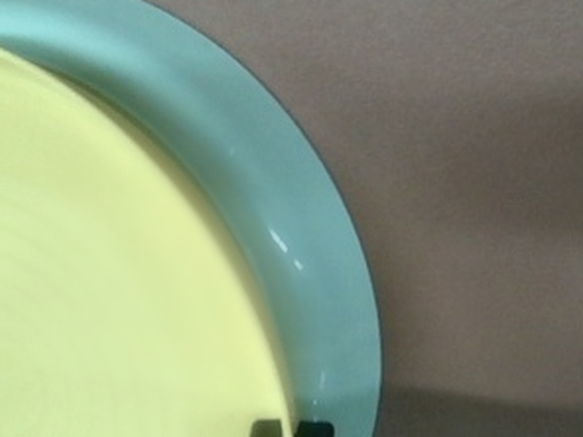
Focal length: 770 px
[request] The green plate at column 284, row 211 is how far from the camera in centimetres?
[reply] 17.2cm
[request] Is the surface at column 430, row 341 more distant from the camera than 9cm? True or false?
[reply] true
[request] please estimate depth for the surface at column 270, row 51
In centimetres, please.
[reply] 16.8cm
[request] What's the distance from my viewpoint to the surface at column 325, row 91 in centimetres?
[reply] 16.6cm
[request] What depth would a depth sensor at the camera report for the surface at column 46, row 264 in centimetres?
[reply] 19.1cm
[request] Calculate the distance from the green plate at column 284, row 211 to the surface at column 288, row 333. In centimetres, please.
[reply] 2.8cm
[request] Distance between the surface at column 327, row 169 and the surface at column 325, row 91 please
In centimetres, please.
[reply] 1.8cm
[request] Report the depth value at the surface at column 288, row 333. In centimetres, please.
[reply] 17.5cm
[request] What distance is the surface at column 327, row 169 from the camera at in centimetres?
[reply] 17.1cm
